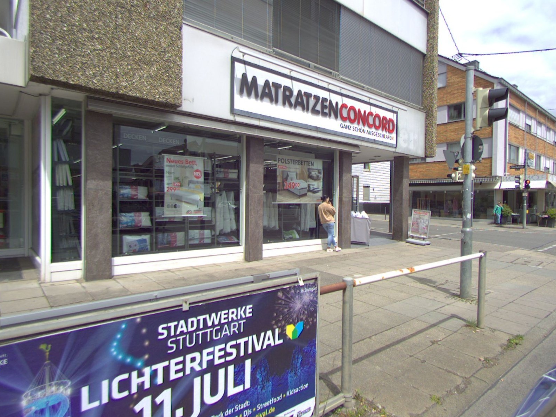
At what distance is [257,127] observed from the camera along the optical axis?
748 cm

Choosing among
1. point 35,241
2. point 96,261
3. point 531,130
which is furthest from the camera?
point 531,130

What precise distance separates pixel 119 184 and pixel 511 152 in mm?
28115

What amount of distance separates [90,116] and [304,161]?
5.24 meters

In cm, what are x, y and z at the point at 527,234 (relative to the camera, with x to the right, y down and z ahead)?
(1176, 117, 1632)

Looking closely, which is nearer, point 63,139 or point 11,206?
point 63,139

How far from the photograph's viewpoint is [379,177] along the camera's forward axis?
3591cm

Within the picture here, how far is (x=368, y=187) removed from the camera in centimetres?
3482

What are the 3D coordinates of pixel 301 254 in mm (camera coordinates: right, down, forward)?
(597, 1105, 8611)

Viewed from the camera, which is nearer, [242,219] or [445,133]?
[242,219]

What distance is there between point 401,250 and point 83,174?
26.5ft

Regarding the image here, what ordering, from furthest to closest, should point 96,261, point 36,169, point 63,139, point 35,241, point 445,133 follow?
point 445,133
point 36,169
point 35,241
point 63,139
point 96,261

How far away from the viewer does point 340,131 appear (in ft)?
29.6

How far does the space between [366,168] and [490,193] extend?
11.7m

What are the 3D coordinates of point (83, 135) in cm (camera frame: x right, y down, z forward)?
(-319, -116, 565)

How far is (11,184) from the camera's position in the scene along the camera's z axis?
710cm

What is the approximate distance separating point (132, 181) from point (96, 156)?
1.46 meters

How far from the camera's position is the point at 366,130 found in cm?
978

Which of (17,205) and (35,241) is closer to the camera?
(17,205)

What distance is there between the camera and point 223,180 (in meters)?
8.34

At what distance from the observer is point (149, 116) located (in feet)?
19.5

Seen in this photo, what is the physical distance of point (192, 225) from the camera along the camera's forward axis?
311 inches

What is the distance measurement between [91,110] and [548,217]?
2805 centimetres
